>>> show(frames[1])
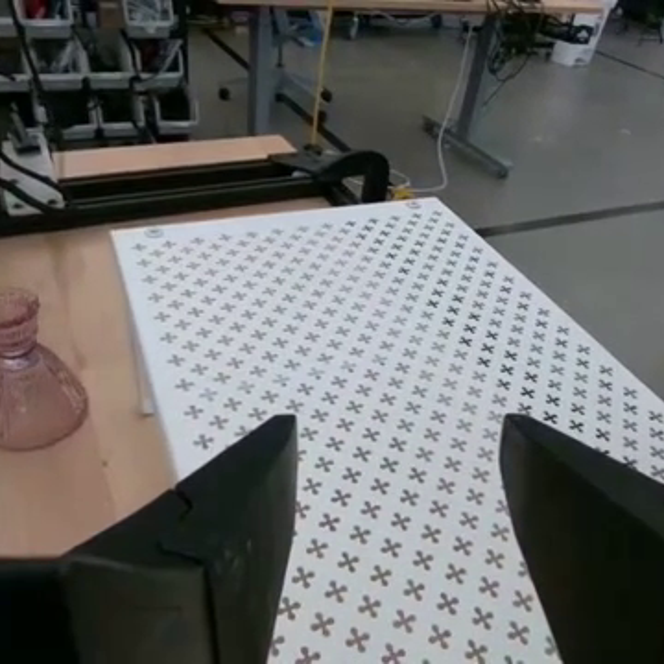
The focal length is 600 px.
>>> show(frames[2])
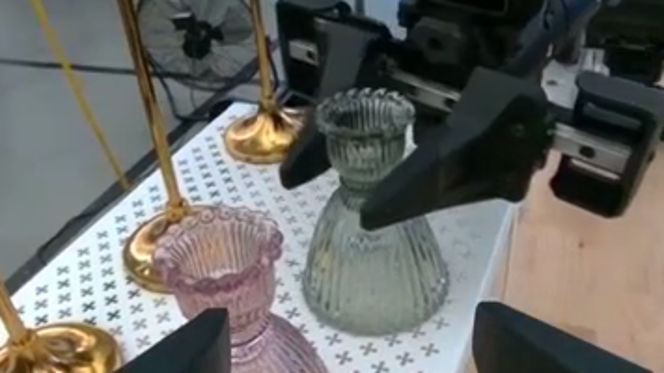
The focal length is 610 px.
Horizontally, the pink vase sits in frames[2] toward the left.
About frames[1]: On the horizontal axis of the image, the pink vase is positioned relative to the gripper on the left.
